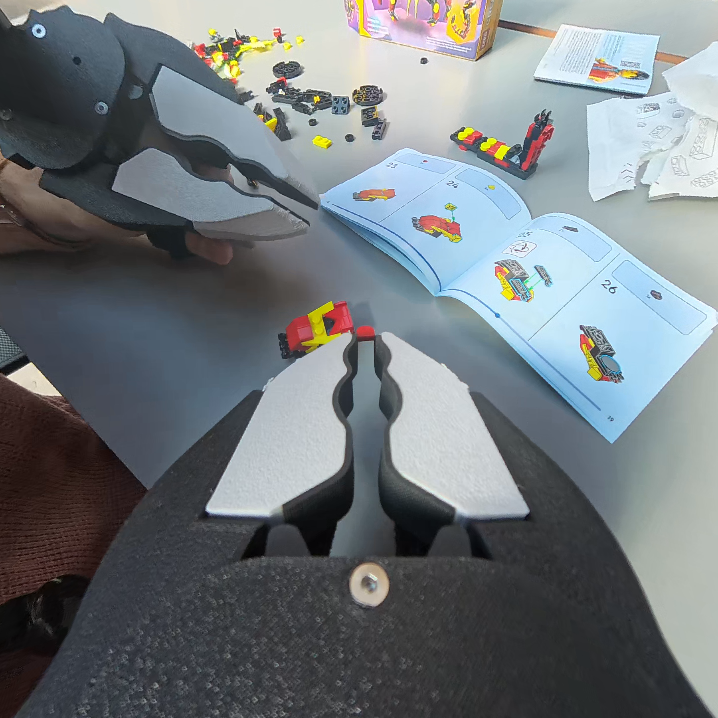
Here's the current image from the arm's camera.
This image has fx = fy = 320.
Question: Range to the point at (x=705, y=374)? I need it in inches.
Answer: 6.9

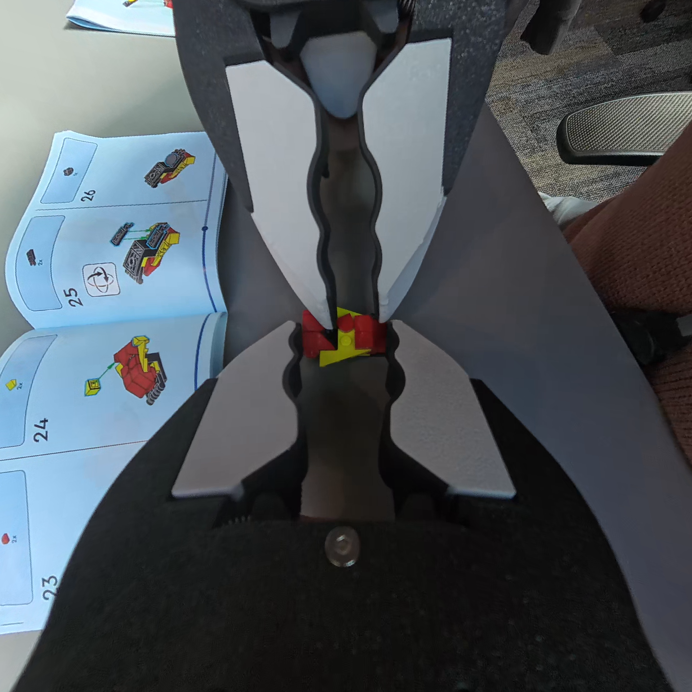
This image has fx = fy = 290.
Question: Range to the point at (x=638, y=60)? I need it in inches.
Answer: 46.5

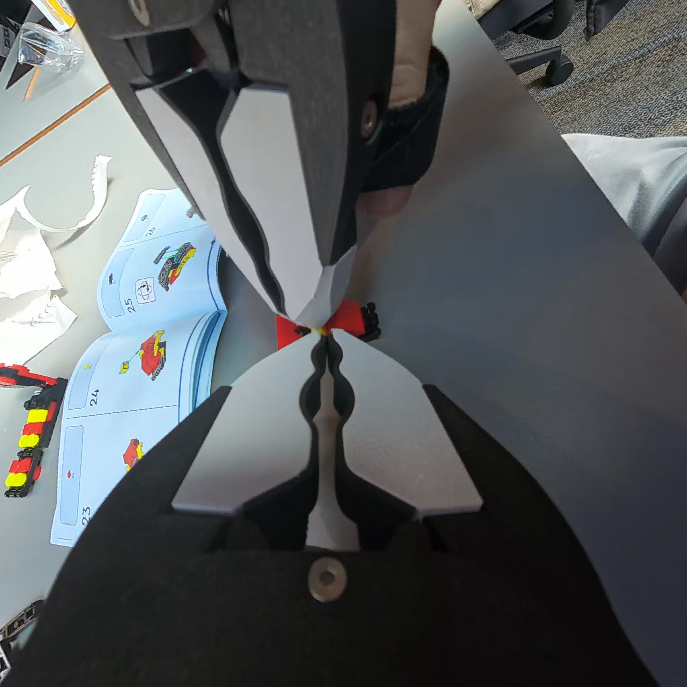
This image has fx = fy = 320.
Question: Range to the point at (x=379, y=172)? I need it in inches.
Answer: 3.6

